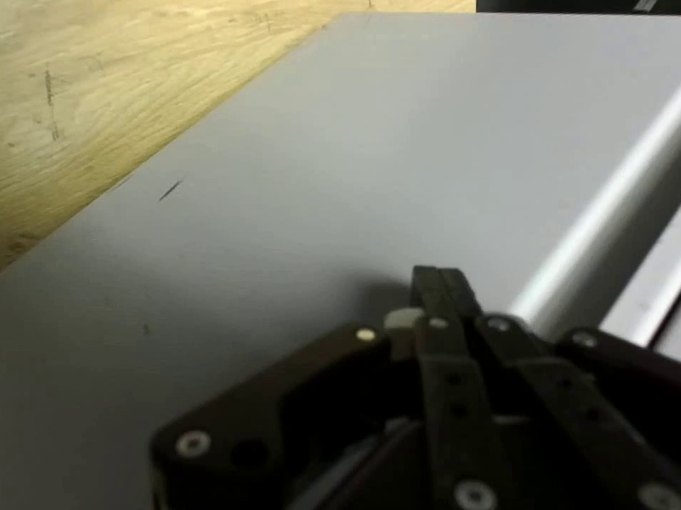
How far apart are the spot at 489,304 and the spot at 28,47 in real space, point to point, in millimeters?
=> Approximately 317 mm.
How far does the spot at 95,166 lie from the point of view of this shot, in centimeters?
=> Close to 36.2 cm.
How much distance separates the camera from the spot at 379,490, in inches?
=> Looks like 3.1 in.
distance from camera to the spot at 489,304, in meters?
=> I'd estimate 0.170 m.
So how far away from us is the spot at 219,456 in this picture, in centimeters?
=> It's 8.4 cm away.
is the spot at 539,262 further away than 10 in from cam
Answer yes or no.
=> no
